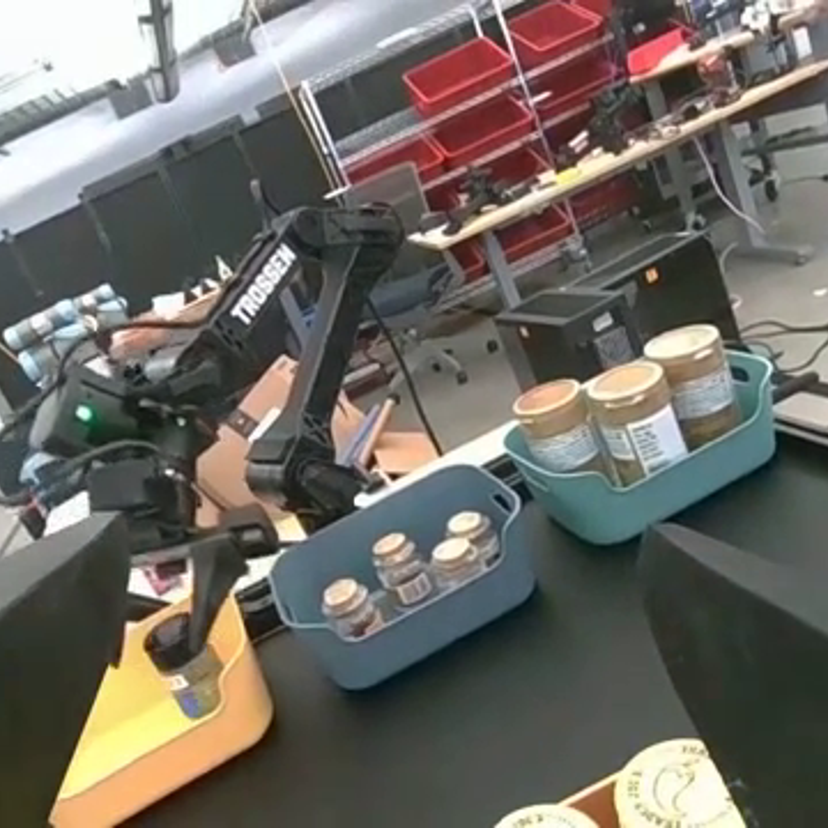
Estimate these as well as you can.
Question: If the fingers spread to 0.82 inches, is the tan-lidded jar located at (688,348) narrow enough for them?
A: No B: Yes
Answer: A

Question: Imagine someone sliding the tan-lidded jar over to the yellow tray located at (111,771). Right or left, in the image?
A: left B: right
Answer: A

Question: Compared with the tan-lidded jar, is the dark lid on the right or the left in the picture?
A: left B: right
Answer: A

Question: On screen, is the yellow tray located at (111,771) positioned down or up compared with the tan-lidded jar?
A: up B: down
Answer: B

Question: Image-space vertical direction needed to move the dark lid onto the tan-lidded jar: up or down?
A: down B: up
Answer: B

